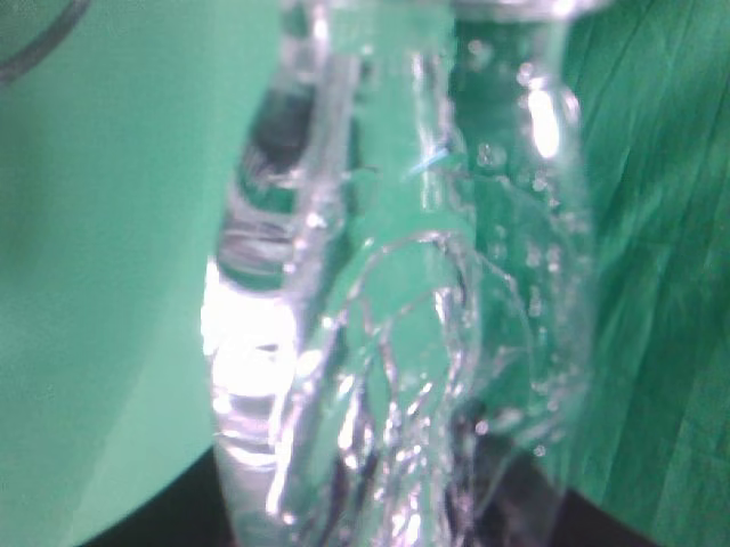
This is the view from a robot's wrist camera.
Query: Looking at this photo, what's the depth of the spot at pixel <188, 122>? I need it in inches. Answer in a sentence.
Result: The estimated depth of the spot at pixel <188, 122> from the camera is 7.4 inches.
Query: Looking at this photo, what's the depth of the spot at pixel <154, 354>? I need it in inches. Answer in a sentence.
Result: The estimated depth of the spot at pixel <154, 354> from the camera is 7.9 inches.
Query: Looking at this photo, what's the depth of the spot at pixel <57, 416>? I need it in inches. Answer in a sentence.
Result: The estimated depth of the spot at pixel <57, 416> from the camera is 6.8 inches.
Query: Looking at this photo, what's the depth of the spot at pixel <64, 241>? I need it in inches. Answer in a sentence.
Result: The estimated depth of the spot at pixel <64, 241> from the camera is 6.2 inches.
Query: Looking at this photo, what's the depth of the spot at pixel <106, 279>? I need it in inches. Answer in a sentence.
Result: The estimated depth of the spot at pixel <106, 279> from the camera is 6.9 inches.
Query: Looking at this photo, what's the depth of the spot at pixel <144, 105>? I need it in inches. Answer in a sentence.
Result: The estimated depth of the spot at pixel <144, 105> from the camera is 6.8 inches.
